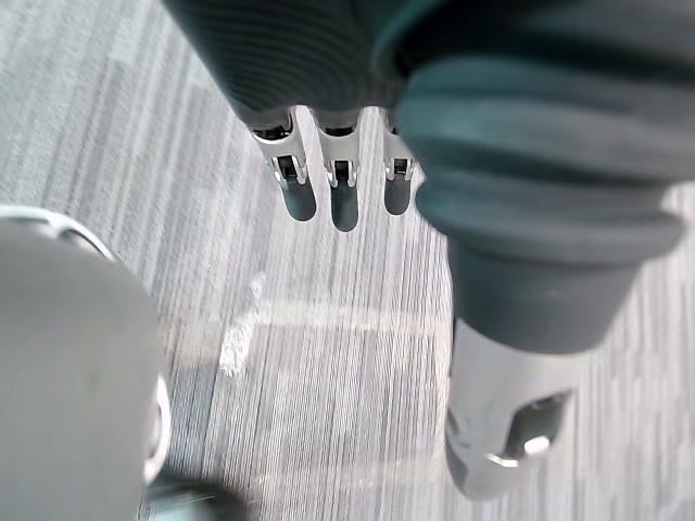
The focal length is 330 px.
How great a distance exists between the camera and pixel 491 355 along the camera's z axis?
10.2 centimetres

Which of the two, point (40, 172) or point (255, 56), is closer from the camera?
point (255, 56)

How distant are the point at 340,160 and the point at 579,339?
0.104 meters

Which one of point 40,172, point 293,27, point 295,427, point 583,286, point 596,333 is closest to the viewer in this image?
point 293,27

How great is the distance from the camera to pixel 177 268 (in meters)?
0.461

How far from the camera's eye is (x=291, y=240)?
536 mm

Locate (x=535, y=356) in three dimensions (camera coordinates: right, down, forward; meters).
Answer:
(0.052, 0.026, 0.095)

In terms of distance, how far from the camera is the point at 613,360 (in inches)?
35.06

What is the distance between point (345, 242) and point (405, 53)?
530 millimetres

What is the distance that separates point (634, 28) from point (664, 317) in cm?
136.1

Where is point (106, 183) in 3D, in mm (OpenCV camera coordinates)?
(-335, -112, 434)

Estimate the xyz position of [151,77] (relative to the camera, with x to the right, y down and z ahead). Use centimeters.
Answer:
(-29.7, -27.4, 46.8)

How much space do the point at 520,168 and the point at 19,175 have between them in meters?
0.567

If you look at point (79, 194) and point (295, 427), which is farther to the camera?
point (295, 427)

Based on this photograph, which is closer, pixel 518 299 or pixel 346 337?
pixel 518 299

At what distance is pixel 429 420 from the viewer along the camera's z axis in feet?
2.052

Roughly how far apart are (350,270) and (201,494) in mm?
392

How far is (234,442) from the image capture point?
0.476 m

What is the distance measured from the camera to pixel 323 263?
21.94 inches

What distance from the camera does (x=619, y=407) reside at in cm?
88.5

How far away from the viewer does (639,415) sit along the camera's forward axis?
922mm

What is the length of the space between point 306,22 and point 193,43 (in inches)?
0.89

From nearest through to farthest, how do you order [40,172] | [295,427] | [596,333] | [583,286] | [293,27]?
1. [293,27]
2. [583,286]
3. [596,333]
4. [40,172]
5. [295,427]
